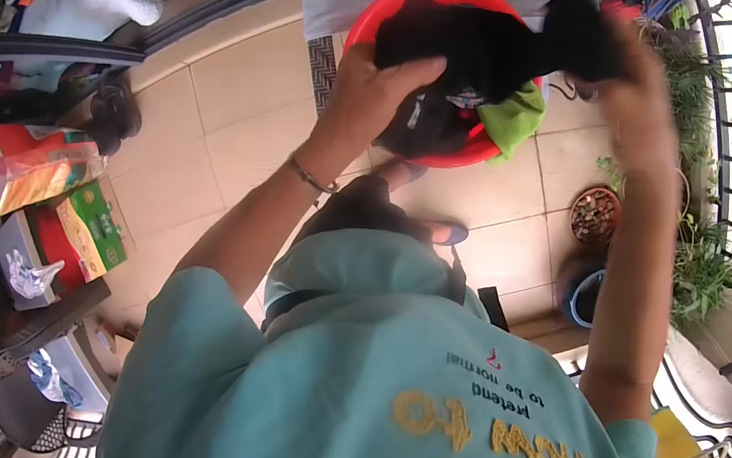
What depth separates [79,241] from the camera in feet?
4.704

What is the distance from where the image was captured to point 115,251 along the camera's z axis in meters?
1.536

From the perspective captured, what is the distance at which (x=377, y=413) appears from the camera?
178mm

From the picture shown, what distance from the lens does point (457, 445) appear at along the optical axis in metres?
0.171

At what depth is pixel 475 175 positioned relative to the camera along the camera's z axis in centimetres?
130.5

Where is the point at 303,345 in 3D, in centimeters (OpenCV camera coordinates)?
(-3.6, 6.4, 20.2)

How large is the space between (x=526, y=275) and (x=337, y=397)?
138.8 centimetres

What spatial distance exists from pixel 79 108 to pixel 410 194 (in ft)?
5.157

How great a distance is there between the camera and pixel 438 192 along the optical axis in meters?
1.341

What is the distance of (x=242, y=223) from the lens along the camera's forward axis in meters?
0.299

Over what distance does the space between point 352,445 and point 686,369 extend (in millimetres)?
1474

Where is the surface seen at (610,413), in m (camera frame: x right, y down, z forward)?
(0.246, 0.189, 0.287)

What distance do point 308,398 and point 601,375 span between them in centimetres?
30.7

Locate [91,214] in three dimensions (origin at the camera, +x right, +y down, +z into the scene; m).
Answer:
(-1.366, -0.093, 1.484)

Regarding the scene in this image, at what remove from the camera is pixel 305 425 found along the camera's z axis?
15.9 centimetres

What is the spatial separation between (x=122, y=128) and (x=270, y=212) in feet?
4.861

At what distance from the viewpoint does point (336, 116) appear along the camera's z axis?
27.3cm

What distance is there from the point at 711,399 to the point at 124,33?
2531mm
